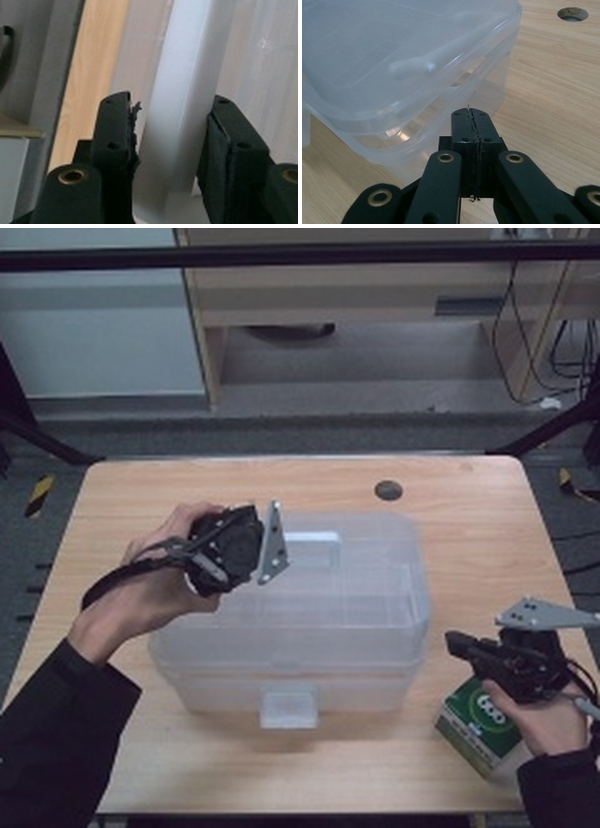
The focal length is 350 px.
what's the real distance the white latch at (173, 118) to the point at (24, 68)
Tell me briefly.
~179.0 cm
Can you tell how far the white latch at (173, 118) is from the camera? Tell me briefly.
That's 9.6 cm.
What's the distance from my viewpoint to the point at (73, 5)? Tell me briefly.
About 153.4 cm from the camera.
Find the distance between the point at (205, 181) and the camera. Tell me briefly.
Maybe 9.6 cm.
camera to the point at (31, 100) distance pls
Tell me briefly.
Approximately 167.7 cm.
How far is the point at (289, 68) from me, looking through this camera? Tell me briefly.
Approximately 30.8 cm.
